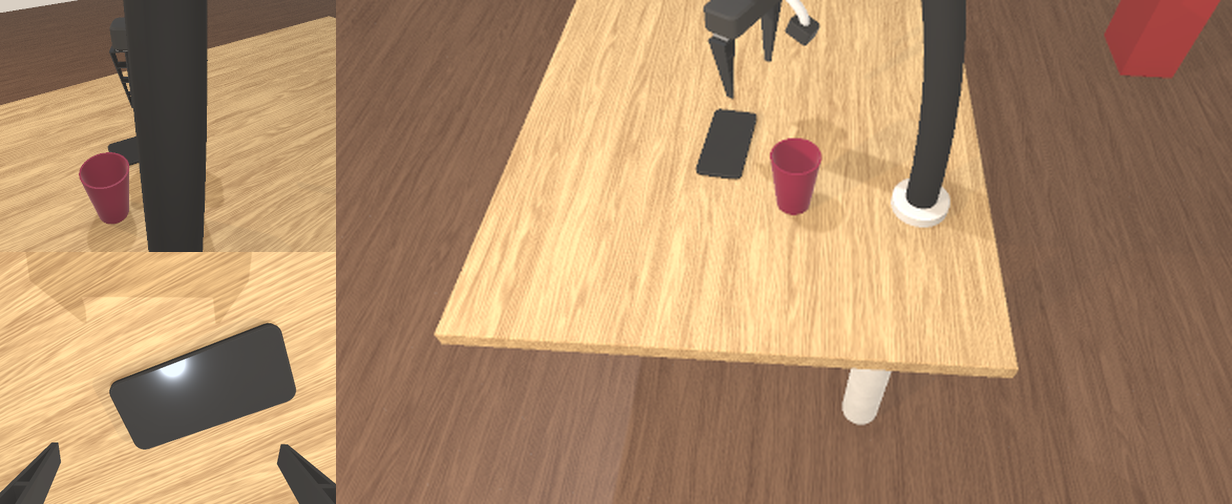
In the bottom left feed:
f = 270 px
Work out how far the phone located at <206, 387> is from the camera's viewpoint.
9.6 inches
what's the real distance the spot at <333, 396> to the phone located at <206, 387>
4.8 inches
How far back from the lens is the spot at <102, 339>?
9.1 inches
